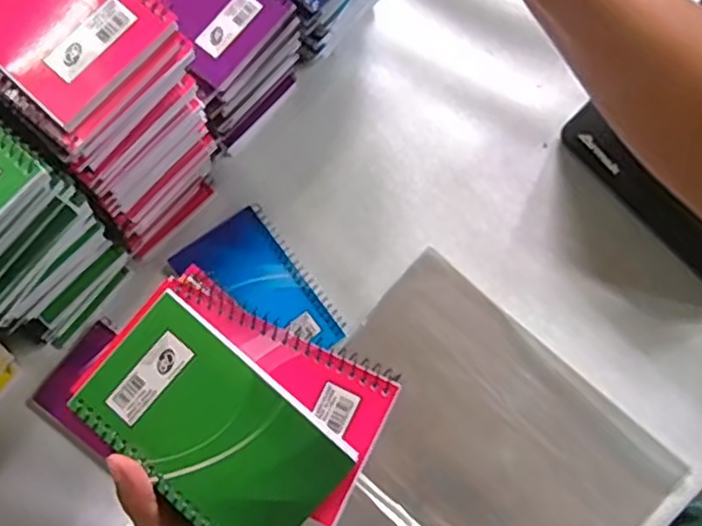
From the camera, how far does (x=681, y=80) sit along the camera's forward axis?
37.5 cm

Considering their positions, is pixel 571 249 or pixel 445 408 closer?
pixel 445 408

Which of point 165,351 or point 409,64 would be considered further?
point 409,64

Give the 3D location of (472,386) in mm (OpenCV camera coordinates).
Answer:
(92, 97, 547)

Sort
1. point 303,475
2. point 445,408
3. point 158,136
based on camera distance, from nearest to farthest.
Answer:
point 303,475 → point 158,136 → point 445,408

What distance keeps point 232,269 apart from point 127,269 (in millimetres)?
84

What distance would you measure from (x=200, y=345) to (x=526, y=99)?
0.394m

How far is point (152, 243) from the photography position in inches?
21.12

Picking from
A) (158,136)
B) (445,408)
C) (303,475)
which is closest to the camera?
(303,475)

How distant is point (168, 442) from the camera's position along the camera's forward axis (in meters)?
0.336

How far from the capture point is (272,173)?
0.567m

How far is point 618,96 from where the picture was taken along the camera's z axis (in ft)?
1.298

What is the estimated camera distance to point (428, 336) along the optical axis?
0.554m

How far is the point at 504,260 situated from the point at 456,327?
6.9 centimetres

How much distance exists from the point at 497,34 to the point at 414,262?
213 millimetres

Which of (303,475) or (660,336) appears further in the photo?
(660,336)

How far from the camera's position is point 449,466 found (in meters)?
0.523

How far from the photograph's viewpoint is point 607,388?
558 mm

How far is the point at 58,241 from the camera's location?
1.253 ft

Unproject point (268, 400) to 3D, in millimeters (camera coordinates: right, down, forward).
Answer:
(-42, 69, 338)

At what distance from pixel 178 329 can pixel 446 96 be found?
1.181 ft

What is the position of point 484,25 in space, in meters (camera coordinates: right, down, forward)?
(0.108, -0.199, 0.630)

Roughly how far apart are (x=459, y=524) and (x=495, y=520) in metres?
0.028
